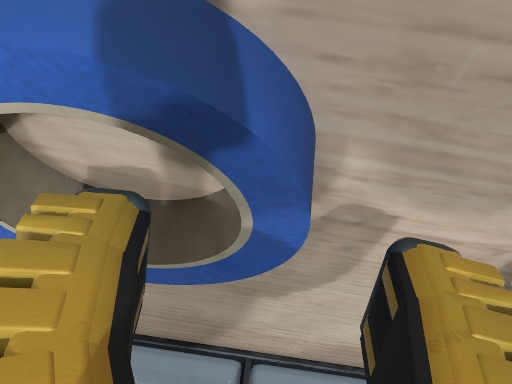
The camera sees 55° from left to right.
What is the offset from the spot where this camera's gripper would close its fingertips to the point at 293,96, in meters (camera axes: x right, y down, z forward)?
(0.007, -0.046, -0.002)

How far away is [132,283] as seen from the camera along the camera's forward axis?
88mm

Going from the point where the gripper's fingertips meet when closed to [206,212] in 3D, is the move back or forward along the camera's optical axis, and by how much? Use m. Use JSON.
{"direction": "forward", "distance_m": 0.048}

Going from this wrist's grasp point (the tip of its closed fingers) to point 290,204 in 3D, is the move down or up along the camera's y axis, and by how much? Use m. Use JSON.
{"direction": "up", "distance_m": 0.021}

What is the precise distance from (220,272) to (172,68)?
0.087 meters

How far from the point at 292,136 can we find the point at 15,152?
94 millimetres

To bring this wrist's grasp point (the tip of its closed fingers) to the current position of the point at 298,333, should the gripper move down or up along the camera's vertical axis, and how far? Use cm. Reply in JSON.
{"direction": "down", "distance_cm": 6.4}

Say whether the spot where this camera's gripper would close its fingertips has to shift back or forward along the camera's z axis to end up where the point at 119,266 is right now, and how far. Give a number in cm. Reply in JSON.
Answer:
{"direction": "back", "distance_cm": 2.4}

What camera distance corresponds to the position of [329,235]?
18.4 centimetres

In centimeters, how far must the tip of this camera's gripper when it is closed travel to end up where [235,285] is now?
12.8

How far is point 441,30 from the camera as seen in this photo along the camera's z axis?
0.100 meters

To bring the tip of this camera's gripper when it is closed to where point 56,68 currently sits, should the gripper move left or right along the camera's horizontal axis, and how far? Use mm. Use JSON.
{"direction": "left", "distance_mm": 37}

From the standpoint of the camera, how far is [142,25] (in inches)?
3.56

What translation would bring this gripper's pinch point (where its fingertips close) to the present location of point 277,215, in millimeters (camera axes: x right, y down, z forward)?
(4, -18, 7)

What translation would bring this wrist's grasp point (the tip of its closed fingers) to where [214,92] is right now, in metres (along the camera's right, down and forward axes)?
(-0.009, -0.042, -0.024)

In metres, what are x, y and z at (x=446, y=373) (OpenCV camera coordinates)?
(0.031, 0.030, 0.080)

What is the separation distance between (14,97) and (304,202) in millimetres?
66

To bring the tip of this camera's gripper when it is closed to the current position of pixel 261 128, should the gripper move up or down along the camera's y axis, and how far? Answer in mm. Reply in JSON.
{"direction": "up", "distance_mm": 37}

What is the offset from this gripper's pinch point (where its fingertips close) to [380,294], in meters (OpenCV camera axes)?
(0.029, 0.001, 0.001)

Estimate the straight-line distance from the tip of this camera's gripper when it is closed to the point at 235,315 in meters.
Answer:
0.175
